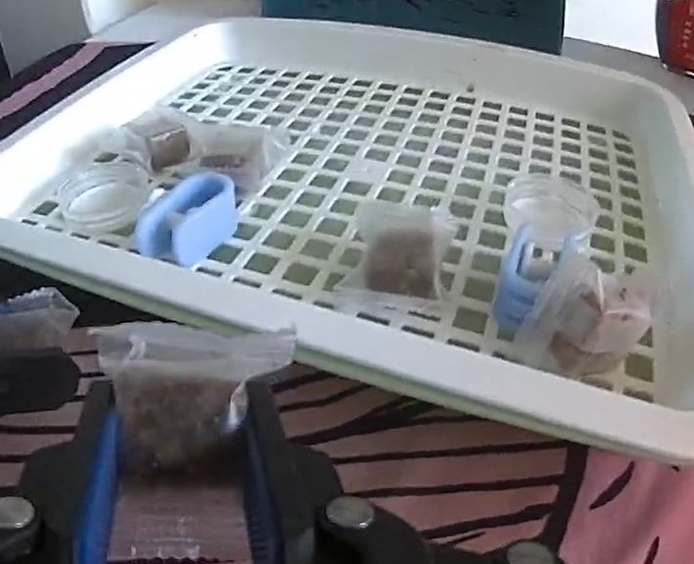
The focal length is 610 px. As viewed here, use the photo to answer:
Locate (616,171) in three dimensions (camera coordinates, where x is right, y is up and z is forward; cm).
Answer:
(14.0, 5.1, 28.0)

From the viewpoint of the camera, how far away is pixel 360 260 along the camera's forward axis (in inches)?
8.66

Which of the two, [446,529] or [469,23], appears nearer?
[446,529]

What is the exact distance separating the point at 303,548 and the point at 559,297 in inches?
4.67

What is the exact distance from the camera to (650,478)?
6.55 inches

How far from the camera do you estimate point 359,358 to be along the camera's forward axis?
0.155 meters

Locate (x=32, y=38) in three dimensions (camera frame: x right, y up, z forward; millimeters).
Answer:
(-310, 252, 517)

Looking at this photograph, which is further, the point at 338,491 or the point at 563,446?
the point at 563,446

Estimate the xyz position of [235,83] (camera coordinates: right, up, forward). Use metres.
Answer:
(-0.065, 0.121, 0.350)

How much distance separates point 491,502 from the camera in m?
0.163

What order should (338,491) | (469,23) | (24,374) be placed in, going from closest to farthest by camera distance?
(338,491), (24,374), (469,23)

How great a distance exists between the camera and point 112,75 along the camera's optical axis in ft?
0.992

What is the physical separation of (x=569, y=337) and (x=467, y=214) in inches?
3.53

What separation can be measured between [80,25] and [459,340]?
1.630ft

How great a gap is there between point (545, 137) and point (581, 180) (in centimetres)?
4.1

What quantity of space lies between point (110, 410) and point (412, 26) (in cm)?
42.6

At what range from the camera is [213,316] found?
164mm

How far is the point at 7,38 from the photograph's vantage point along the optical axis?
20.59 inches

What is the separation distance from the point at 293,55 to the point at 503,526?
0.307 metres

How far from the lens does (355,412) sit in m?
0.186

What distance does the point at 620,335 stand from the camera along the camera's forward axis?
169 millimetres

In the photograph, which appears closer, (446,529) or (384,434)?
(446,529)

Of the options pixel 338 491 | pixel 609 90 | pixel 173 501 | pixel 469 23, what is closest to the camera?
pixel 338 491
